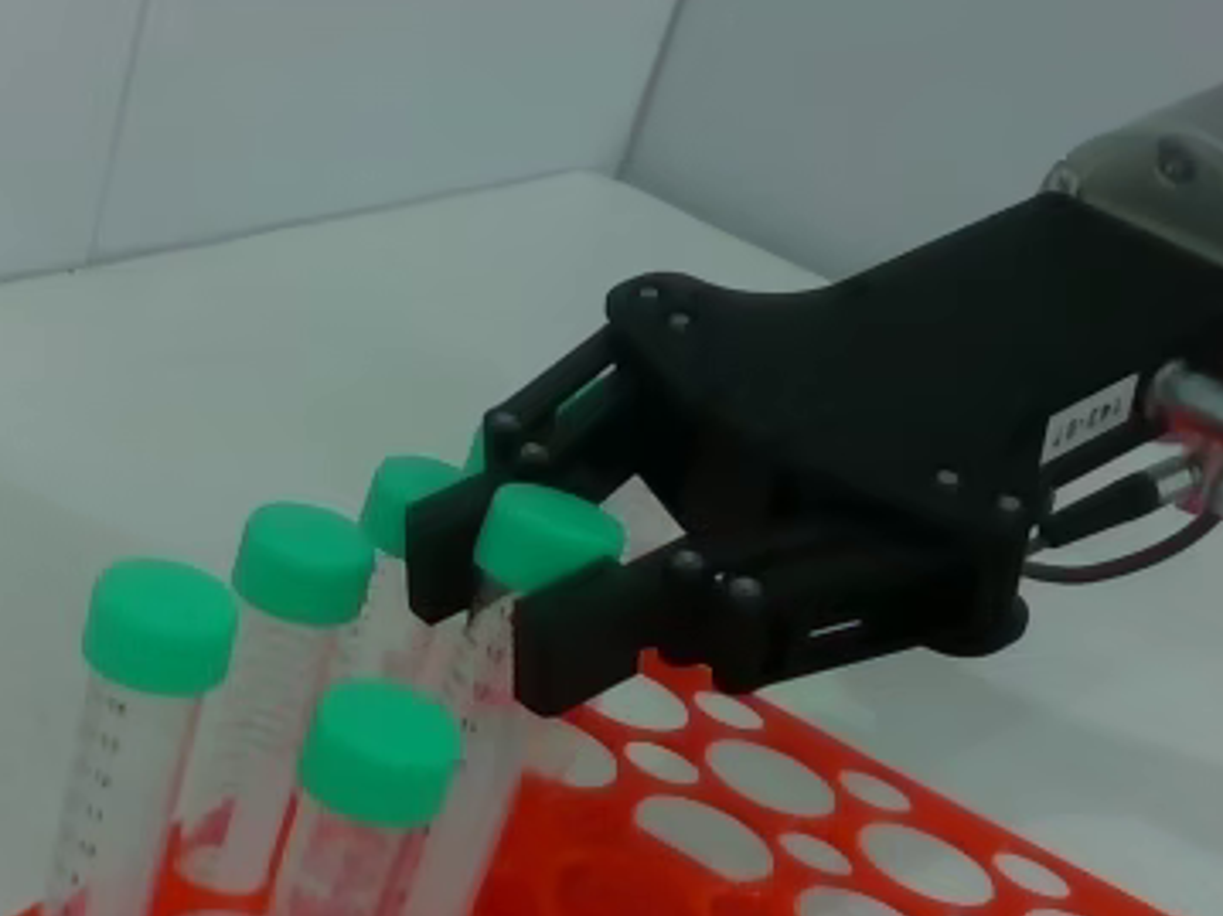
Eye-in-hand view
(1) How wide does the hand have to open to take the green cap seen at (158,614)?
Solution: It measures about 1.9 centimeters.
